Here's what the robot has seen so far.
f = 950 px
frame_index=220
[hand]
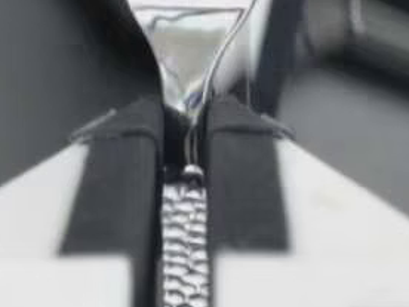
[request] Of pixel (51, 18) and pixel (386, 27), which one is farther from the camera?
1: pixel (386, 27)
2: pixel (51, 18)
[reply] 1
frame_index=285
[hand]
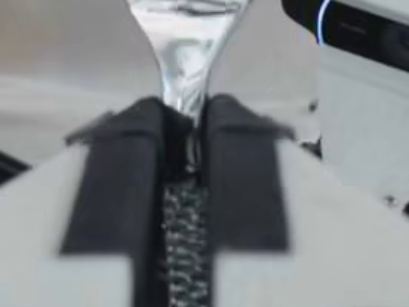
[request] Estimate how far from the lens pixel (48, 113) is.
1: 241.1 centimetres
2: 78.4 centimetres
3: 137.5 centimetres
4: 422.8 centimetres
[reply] 2
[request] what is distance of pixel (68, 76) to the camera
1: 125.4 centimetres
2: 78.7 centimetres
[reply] 2
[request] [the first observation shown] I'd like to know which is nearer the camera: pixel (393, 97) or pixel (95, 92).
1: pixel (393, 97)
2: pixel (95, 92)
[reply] 2
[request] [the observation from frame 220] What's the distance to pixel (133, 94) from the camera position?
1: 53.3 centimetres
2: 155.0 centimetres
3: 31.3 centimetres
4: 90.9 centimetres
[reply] 1
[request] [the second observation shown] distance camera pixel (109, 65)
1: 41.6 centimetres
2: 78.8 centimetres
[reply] 2
